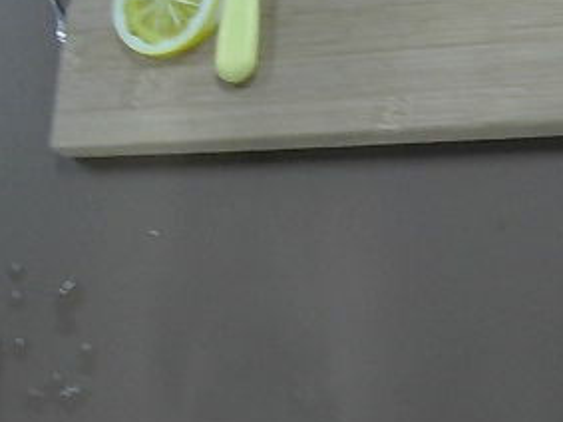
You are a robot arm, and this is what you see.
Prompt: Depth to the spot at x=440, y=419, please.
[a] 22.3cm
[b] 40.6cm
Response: b

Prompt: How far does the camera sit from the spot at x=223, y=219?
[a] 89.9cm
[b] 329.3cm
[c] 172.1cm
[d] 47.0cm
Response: d

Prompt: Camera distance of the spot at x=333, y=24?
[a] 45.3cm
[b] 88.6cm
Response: a

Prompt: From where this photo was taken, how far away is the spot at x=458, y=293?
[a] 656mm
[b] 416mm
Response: b

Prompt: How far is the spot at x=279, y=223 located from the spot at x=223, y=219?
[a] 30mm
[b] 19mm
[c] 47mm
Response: a

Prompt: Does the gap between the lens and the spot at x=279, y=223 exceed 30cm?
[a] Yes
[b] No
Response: a

